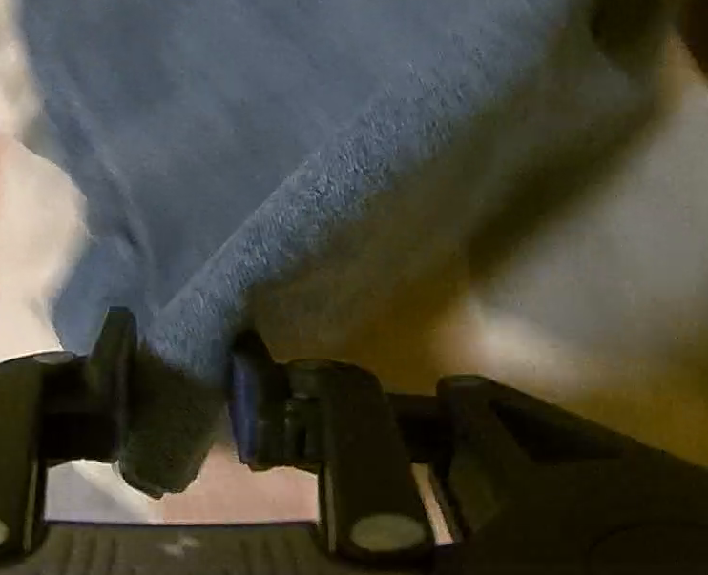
**Question:** Which object has the greater depth, the surface at (241, 290) or the surface at (262, 30)?
A. the surface at (241, 290)
B. the surface at (262, 30)
**Answer:** B.

**Question:** the depth at the surface at (128, 77)?
A. 12.5 inches
B. 24.9 inches
C. 17.7 inches
**Answer:** A.

**Question:** Less than 20 inches from the camera: is that where the surface at (314, 91) is?
A. No
B. Yes
**Answer:** B.

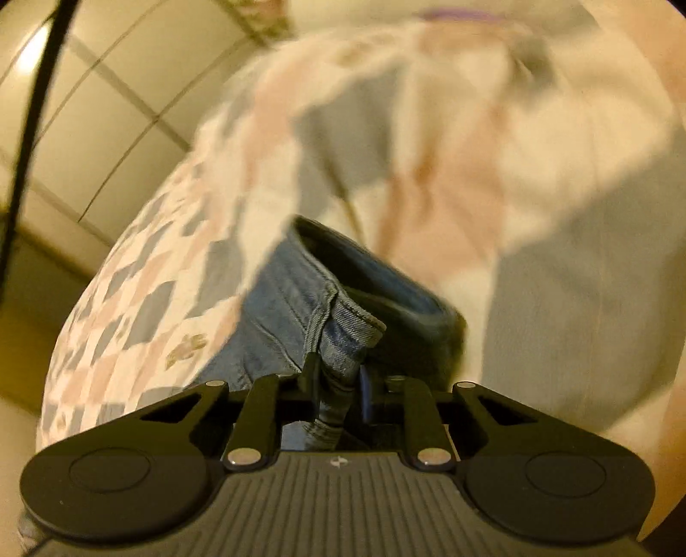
**Question:** Which object has the greater depth, the surface at (470, 268) or the surface at (570, 300)?
A. the surface at (470, 268)
B. the surface at (570, 300)
**Answer:** A.

**Question:** the depth at the surface at (582, 268)?
A. 5.5 inches
B. 10.0 inches
**Answer:** A.

**Question:** Less than 30 inches from the camera: is that where the surface at (182, 134) is?
A. No
B. Yes
**Answer:** A.

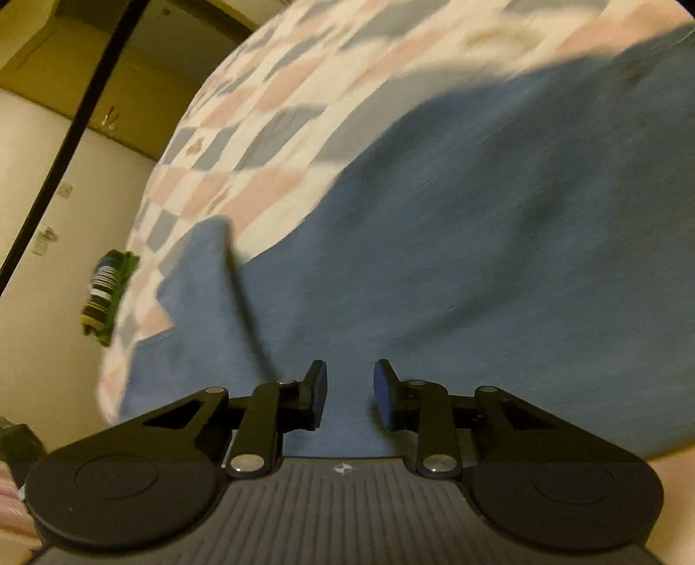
**Question:** Which object has the greater depth, the surface at (355, 183) or the surface at (137, 121)?
A. the surface at (355, 183)
B. the surface at (137, 121)
**Answer:** B.

**Question:** the depth at the surface at (203, 200)?
A. 23.4 inches
B. 12.1 inches
**Answer:** A.

**Question:** Less than 40 inches from the camera: is that where the surface at (137, 390) is?
A. No
B. Yes
**Answer:** B.

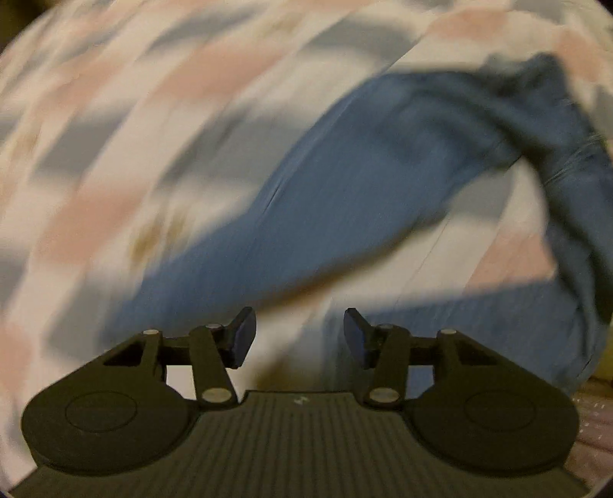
**Question:** Which object has the greater depth, the surface at (117, 82) or the surface at (338, 298)?
A. the surface at (338, 298)
B. the surface at (117, 82)
**Answer:** B.

**Question:** the depth at the surface at (410, 257)?
A. 24.3 inches
B. 11.2 inches
**Answer:** B.

**Question:** Less than 3 inches from the camera: is that where the surface at (295, 470) is?
A. No
B. Yes
**Answer:** B.

